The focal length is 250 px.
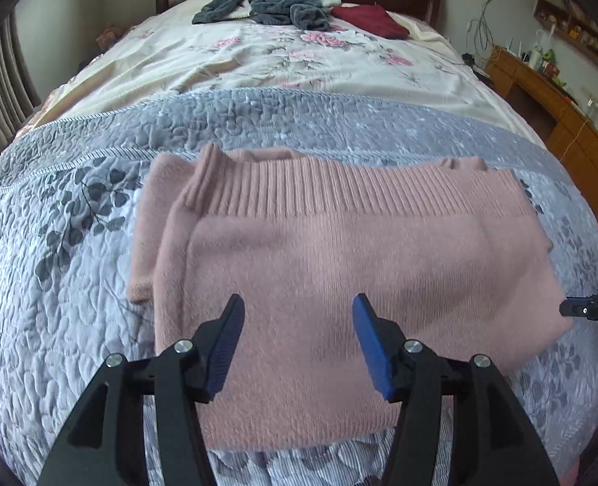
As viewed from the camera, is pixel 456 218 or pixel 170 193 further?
pixel 456 218

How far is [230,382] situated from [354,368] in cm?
8.6

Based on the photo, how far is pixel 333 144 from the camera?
319 millimetres

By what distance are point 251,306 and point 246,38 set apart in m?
0.73

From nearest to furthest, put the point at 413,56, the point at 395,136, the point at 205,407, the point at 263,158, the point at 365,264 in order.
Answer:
the point at 205,407
the point at 365,264
the point at 263,158
the point at 395,136
the point at 413,56

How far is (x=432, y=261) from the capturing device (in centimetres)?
19.5

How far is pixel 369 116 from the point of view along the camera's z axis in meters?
0.37

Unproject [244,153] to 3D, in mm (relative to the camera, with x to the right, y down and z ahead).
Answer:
(-62, -102, 264)

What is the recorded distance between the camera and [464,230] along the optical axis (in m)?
0.21

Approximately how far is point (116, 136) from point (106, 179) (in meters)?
0.08

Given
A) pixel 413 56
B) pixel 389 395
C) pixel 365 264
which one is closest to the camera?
pixel 389 395

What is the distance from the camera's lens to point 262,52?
47.5 centimetres

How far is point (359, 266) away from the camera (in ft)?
0.60

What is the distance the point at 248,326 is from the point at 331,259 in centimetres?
7.9

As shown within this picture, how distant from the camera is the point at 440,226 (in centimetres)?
21.7

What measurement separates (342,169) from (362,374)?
18.8 centimetres

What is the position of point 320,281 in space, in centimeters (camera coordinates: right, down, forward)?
(1.6, 2.8, 18.0)

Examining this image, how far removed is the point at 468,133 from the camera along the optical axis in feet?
1.17

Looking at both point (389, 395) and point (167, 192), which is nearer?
point (389, 395)

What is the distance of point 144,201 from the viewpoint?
18.7 cm

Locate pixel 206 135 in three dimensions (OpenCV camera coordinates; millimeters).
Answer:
(-122, -142, 289)

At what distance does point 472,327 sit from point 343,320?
5.11 inches
